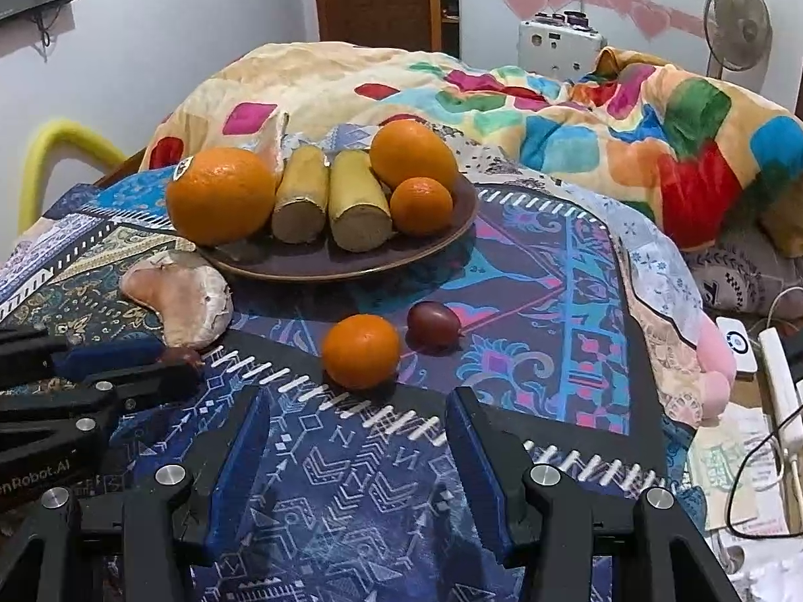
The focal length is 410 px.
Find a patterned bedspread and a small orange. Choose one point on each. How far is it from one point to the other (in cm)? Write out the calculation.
Patterned bedspread: pixel (686, 148), depth: about 44.1 cm
Small orange: pixel (360, 348), depth: about 16.2 cm
Gap in the image plane: about 57.1 cm
Depth gap = 44.1 - 16.2 = 27.9 cm
Total distance = sqrt(gap in the image plane^2 + depth gap^2) = sqrt(57.1^2 + 27.9^2) = 63.6 cm
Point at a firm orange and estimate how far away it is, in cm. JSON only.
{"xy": [221, 199], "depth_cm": 20.7}
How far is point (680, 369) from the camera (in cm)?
32.9
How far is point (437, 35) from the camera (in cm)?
169.6
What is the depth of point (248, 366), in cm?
18.7
